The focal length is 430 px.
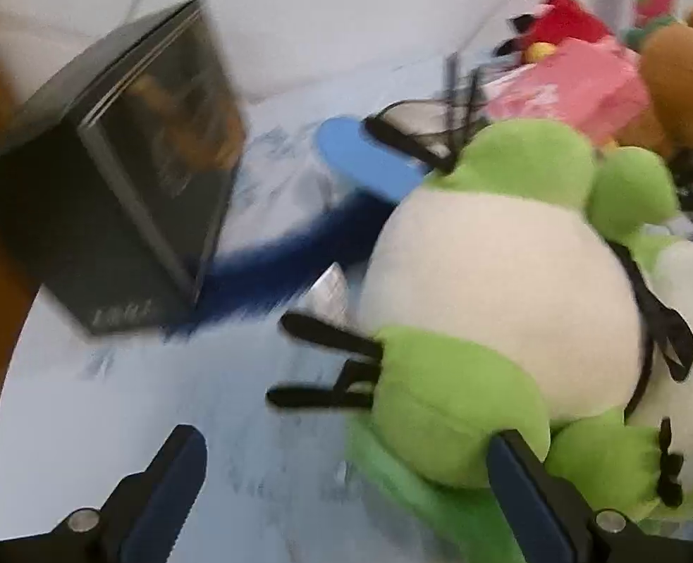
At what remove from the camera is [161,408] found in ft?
0.88

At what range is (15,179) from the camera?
0.654 feet

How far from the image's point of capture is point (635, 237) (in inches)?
5.76

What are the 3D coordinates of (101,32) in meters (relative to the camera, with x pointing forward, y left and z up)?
(0.420, 0.307, 0.324)

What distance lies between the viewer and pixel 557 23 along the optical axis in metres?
0.35

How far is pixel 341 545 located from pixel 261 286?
0.19m

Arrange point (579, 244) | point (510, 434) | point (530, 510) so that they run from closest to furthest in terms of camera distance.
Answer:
1. point (530, 510)
2. point (510, 434)
3. point (579, 244)

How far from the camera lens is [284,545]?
202 millimetres

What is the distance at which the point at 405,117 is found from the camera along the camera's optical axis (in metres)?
0.37

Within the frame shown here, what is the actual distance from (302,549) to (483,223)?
0.19 m

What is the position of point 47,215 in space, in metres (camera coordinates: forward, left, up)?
(0.223, 0.186, 0.046)

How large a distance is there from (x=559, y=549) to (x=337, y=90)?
53.5cm

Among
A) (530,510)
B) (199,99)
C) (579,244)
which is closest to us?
(530,510)

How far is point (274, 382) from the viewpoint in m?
0.27

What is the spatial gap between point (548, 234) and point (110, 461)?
0.29 m

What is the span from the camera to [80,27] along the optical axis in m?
0.40

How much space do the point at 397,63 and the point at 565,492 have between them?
57.4 centimetres

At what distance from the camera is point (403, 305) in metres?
0.13

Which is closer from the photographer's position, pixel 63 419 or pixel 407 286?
pixel 407 286

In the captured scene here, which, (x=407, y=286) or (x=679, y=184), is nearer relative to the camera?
(x=407, y=286)

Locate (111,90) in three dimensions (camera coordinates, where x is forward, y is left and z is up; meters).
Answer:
(0.217, 0.140, 0.119)

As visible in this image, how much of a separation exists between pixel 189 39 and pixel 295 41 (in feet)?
0.73

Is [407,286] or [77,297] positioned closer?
[407,286]
